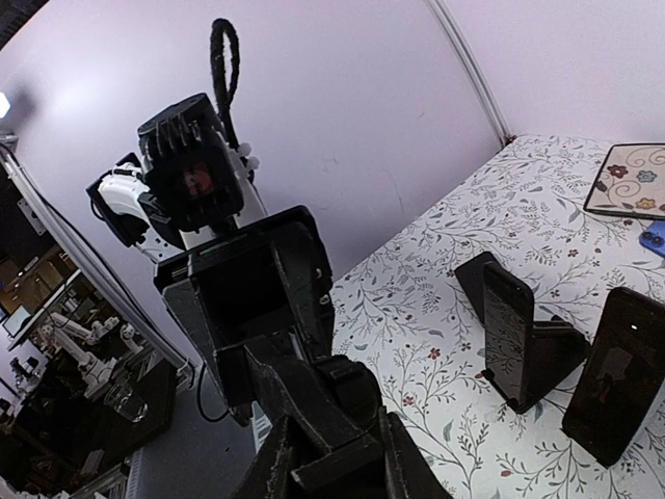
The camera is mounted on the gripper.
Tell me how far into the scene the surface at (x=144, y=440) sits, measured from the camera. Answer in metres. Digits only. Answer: 0.646
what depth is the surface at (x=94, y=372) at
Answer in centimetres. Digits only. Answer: 106.9
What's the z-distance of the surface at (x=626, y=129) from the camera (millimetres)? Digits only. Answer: 498
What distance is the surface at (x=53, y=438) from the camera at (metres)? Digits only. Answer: 2.326
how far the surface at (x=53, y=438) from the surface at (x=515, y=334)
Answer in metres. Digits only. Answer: 3.948
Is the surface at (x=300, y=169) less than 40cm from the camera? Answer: No.
